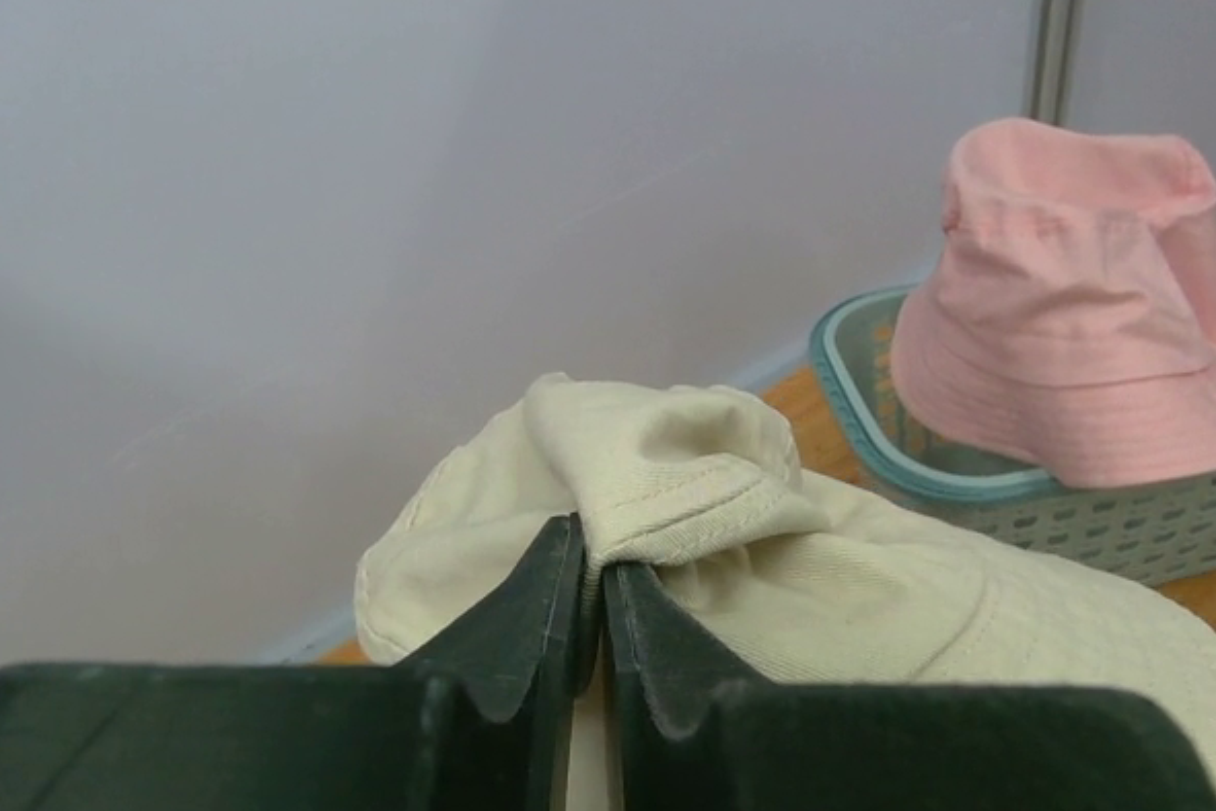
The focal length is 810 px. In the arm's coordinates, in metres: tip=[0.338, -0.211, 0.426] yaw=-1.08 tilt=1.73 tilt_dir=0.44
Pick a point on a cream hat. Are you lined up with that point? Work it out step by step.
Cream hat: pixel (826, 583)
Where the gripper would land if it went straight down: (591, 541)
Offset right in the image: about 0.040 m
Offset up in the image: about -0.010 m
Image right, in the arm's axes = (cos(yaw), sin(yaw)) = (cos(-1.08), sin(-1.08)) = (0.471, -0.882)
Image up, in the arm's axes = (-sin(yaw), cos(yaw)) = (0.882, 0.471)
Move = offset right * image right + offset up * image up = 0.040 * (0.471, -0.882) + (-0.010) * (0.882, 0.471) = (0.010, -0.040) m
Target = tip + move = (0.338, -0.211) + (0.010, -0.040) = (0.348, -0.251) m
Length of the move = sqrt(0.010^2 + (-0.040)^2) = 0.041 m
Lined up (within 0.02 m)? 0.041 >= 0.02, so no
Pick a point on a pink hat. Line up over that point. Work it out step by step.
Pink hat: pixel (1068, 340)
Where the gripper would land if it went straight down: (591, 541)
Offset right in the image: about 0.191 m
Offset up in the image: about 0.226 m
Image right, in the arm's axes = (cos(yaw), sin(yaw)) = (cos(-1.08), sin(-1.08)) = (0.471, -0.882)
Image up, in the arm's axes = (-sin(yaw), cos(yaw)) = (0.882, 0.471)
Move = offset right * image right + offset up * image up = 0.191 * (0.471, -0.882) + 0.226 * (0.882, 0.471) = (0.289, -0.062) m
Target = tip + move = (0.338, -0.211) + (0.289, -0.062) = (0.627, -0.273) m
Length of the move = sqrt(0.289^2 + (-0.062)^2) = 0.296 m
Lined up already (within 0.02 m)? 0.296 >= 0.02, so no
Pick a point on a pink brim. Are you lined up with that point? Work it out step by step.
Pink brim: pixel (1138, 433)
Where the gripper would land if it went straight down: (591, 541)
Offset right in the image: about 0.212 m
Offset up in the image: about 0.191 m
Image right, in the arm's axes = (cos(yaw), sin(yaw)) = (cos(-1.08), sin(-1.08)) = (0.471, -0.882)
Image up, in the arm's axes = (-sin(yaw), cos(yaw)) = (0.882, 0.471)
Move = offset right * image right + offset up * image up = 0.212 * (0.471, -0.882) + 0.191 * (0.882, 0.471) = (0.268, -0.097) m
Target = tip + move = (0.338, -0.211) + (0.268, -0.097) = (0.606, -0.308) m
Length of the move = sqrt(0.268^2 + (-0.097)^2) = 0.285 m
Lined up (within 0.02 m)? 0.285 >= 0.02, so no
